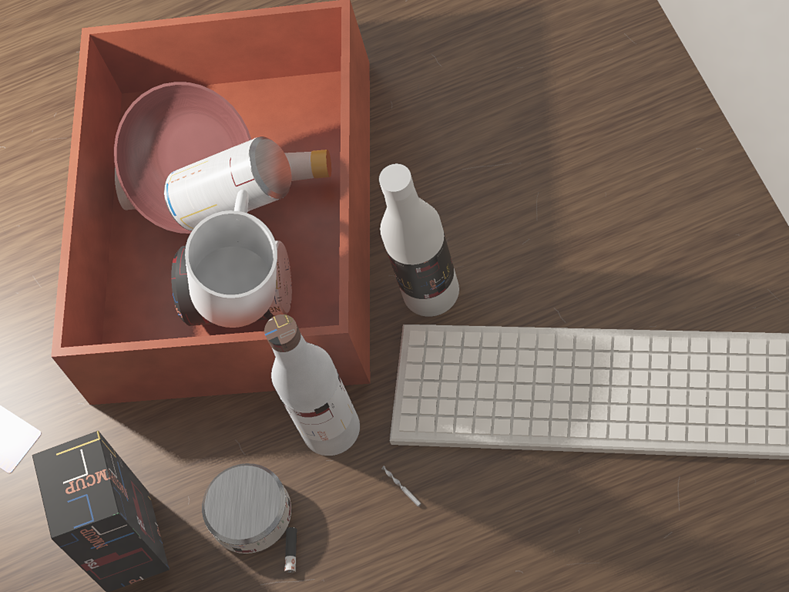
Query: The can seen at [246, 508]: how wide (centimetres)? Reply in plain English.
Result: The can seen at [246, 508] is roughly 9 centimeters across.
